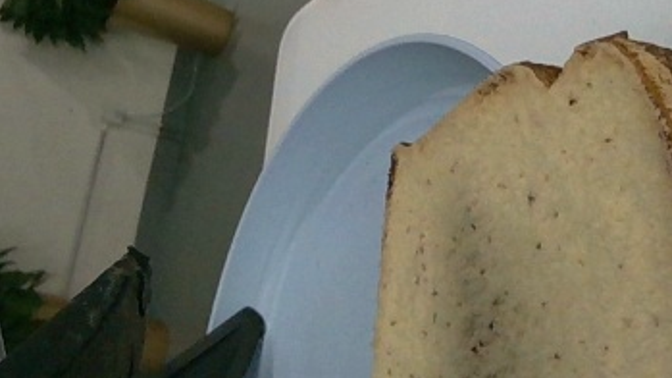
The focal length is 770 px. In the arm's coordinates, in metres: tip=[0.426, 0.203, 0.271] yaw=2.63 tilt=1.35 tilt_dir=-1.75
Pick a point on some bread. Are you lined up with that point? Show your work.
Bread: at (576, 313)
Spot straight below the gripper: (570, 306)
Error right in the image ≈ 0.000 m
Error up in the image ≈ -0.001 m
Image right, in the arm's axes = (cos(yaw), sin(yaw)) = (cos(2.63), sin(2.63)) = (-0.872, 0.490)
Image up, in the arm's axes = (-sin(yaw), cos(yaw)) = (-0.490, -0.872)
Move = error right × image right + error up × image up = 0.000 × (-0.872, 0.490) + (-0.001) × (-0.490, -0.872) = (0.000, 0.001) m
New position = tip + move = (0.426, 0.203) + (0.000, 0.001) = (0.426, 0.204) m
Distance to move = √(0.000² + 0.001²) = 0.001 m
Lined up (within 0.02 m)? 0.001 < 0.02, so yes
